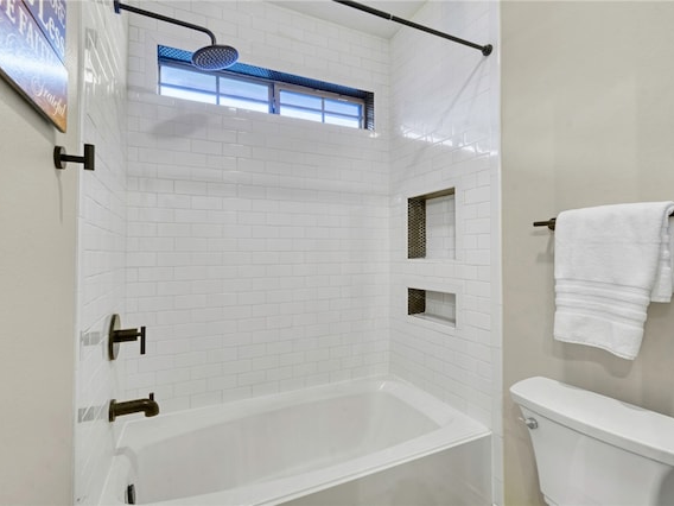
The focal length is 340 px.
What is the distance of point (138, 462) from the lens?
1668mm

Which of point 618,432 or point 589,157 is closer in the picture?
point 618,432

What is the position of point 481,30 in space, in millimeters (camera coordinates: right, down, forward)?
(796, -1228, 1861)

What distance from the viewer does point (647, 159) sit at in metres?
1.18

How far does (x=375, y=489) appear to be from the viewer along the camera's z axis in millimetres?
1461

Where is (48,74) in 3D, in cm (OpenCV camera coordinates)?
(-53, -33, 62)

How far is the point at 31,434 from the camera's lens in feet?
1.88

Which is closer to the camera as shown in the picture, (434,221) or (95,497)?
(95,497)

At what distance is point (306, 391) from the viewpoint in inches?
91.2

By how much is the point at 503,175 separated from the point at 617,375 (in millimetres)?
977

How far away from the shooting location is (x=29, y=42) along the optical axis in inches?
20.6

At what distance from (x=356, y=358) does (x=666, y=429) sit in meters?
1.72

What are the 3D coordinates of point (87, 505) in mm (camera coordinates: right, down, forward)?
(-759, 766, 1030)

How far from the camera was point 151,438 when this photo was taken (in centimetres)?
177

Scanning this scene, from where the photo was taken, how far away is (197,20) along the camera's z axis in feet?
6.87

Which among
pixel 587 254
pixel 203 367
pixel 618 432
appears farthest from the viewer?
pixel 203 367

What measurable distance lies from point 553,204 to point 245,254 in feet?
5.63

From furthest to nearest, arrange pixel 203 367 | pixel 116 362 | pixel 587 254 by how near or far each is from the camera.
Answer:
pixel 203 367
pixel 116 362
pixel 587 254

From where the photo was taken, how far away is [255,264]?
2.22m

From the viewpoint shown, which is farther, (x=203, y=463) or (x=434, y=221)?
(x=434, y=221)

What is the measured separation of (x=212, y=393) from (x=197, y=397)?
0.09 m

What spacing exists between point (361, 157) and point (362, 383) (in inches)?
65.2

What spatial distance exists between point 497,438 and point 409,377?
2.36 ft
